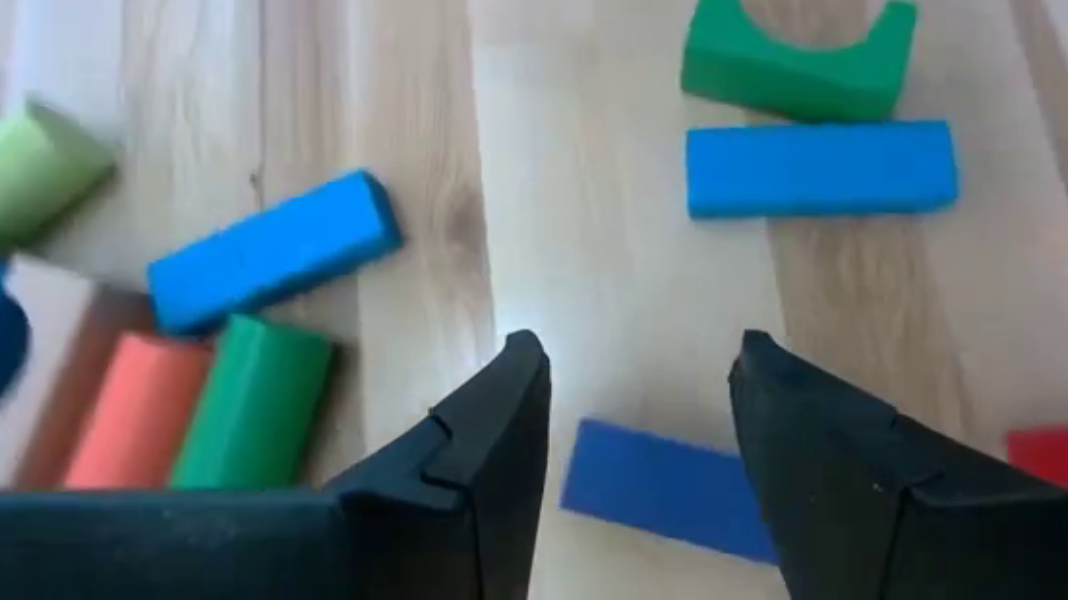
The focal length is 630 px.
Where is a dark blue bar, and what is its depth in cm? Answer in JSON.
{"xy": [664, 484], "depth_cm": 16.9}
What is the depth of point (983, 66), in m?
0.197
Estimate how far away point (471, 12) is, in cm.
21.8
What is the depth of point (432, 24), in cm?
21.9
